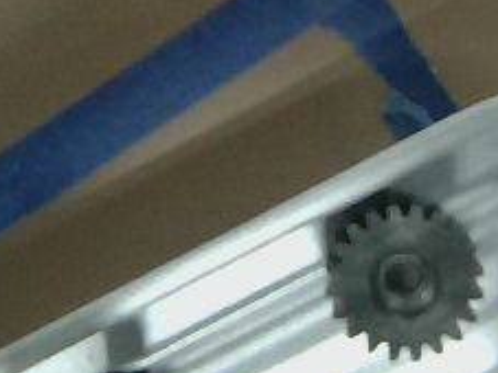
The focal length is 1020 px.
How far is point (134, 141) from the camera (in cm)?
14.6
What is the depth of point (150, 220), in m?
0.149
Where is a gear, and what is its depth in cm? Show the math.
Location: (406, 270)
Edge pixels: (375, 206), (432, 349)
Span in pixels = sqrt((432 - 375)**2 + (349 - 206)**2) = 154 px
Physical span ~ 2.1 cm
Distance = focal length * physical span / span in pixels = 1020 * 2.1 / 154 = 13.9 cm
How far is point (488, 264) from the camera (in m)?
0.152
